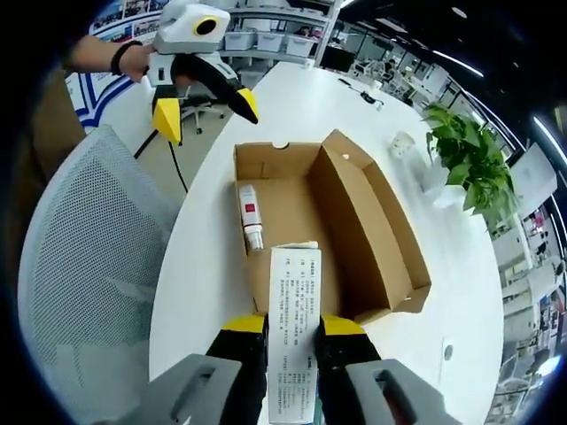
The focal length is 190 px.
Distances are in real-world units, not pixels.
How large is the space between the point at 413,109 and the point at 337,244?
5.370 ft

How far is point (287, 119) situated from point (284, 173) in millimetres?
259

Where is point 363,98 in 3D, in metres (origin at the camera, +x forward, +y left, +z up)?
(0.789, -0.383, 0.709)

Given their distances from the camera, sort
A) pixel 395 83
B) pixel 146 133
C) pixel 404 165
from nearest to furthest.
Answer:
pixel 404 165 → pixel 146 133 → pixel 395 83

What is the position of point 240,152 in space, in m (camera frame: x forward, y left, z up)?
(0.274, 0.085, 0.121)

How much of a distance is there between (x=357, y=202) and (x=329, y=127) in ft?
1.201

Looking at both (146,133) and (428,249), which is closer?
(428,249)

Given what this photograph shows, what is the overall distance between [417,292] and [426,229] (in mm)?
233

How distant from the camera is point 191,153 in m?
1.350

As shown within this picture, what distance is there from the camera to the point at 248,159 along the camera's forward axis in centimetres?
29.3

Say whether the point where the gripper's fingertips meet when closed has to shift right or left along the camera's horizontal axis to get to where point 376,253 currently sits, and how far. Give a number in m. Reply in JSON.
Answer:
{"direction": "right", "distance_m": 0.098}

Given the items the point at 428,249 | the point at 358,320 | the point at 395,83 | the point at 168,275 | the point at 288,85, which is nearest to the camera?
the point at 358,320

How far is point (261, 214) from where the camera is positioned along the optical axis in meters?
0.312

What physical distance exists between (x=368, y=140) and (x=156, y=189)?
0.603 meters

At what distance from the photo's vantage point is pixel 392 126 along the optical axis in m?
0.678

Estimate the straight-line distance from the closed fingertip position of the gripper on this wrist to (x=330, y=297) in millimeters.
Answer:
160

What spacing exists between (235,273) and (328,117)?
1.863 feet

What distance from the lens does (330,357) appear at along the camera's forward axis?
62mm

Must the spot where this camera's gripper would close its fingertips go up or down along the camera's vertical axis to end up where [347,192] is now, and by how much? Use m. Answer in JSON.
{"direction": "up", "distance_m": 0.108}

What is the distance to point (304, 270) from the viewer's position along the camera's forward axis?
0.099 meters

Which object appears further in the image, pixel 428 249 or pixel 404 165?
pixel 404 165

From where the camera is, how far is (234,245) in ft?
0.926

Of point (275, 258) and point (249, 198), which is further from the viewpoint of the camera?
point (249, 198)

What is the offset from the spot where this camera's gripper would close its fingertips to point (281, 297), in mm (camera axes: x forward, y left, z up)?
(-34, 18, 19)

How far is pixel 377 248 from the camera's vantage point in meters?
0.242

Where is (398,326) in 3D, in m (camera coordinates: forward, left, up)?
(0.271, -0.192, -0.180)

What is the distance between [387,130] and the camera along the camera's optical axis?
63.0cm
